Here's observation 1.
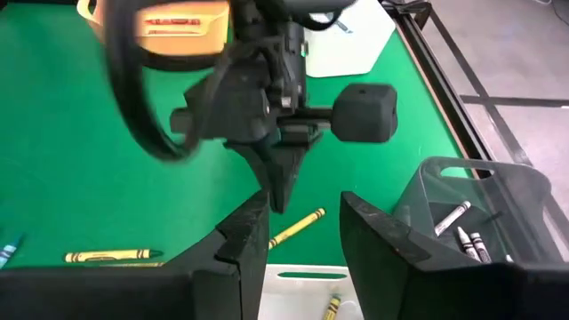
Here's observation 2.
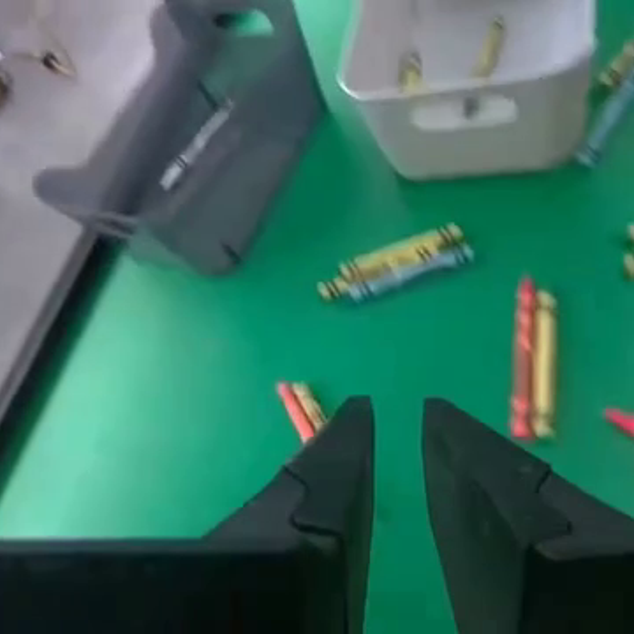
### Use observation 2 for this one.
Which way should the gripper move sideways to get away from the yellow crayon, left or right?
left

